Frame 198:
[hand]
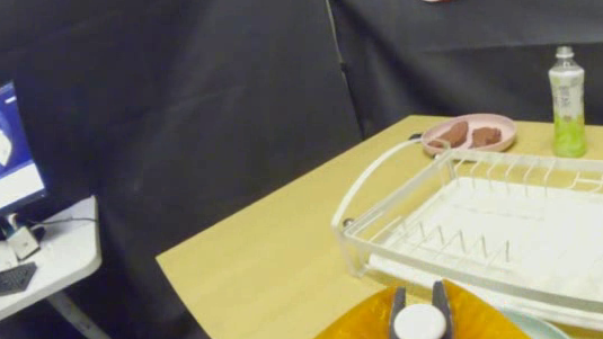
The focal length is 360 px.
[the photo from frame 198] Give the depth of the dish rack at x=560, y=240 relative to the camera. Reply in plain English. About 31.8 centimetres from the camera.
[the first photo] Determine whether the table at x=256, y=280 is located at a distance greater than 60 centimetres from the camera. nope
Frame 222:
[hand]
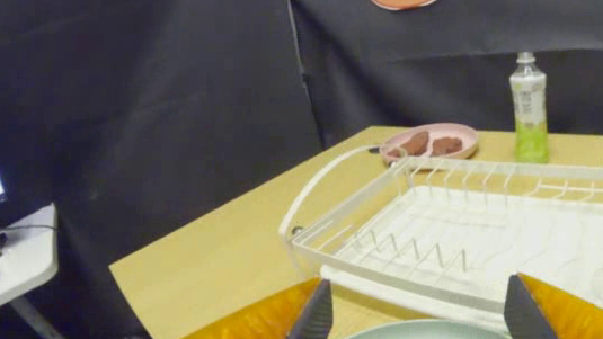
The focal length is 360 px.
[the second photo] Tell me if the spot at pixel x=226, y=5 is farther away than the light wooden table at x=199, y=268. yep
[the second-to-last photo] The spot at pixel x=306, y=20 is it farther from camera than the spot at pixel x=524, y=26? yep
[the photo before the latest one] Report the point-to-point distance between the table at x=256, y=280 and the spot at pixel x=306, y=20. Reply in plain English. The distance is about 90.3 centimetres.
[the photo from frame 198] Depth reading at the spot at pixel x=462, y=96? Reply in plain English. The camera is 88.5 centimetres from the spot at pixel x=462, y=96.
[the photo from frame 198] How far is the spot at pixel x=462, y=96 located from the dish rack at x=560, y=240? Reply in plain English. Estimated: 67.1 centimetres.
